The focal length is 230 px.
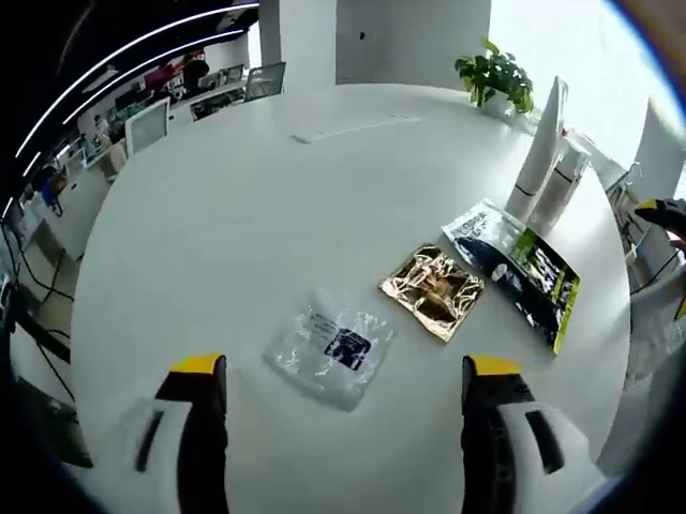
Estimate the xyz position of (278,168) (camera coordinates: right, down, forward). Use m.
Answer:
(-0.089, -0.115, 0.268)

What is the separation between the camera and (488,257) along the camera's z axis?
0.170 meters

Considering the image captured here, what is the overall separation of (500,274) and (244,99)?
2.286 metres

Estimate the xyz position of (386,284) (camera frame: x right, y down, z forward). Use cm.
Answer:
(2.8, 1.9, 15.9)

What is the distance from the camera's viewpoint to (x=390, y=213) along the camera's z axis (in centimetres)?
20.9

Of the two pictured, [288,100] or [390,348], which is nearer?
[390,348]

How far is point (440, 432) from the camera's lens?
0.094 meters

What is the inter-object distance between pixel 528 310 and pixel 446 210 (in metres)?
0.129

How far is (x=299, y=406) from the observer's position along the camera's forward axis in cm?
10.7

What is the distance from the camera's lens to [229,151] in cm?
32.3

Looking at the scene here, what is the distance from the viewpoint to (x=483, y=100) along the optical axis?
2.015ft

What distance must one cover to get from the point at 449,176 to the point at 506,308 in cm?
19.0

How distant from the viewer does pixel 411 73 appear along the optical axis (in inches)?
77.97

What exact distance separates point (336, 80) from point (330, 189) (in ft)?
11.870

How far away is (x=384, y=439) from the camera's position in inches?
3.72

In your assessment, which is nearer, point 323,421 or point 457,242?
point 323,421

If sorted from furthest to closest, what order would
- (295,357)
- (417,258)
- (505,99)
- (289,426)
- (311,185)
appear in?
(505,99)
(311,185)
(417,258)
(295,357)
(289,426)

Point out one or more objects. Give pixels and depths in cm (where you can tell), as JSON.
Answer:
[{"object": "round white table", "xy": [214, 214], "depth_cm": 21.3}, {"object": "bottle", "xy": [563, 182]}, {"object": "dark green pouch", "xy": [515, 268], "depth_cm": 16.2}, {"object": "tall white tube", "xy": [539, 150]}, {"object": "potted plant", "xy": [493, 77]}, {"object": "clear sachet", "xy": [332, 348]}]
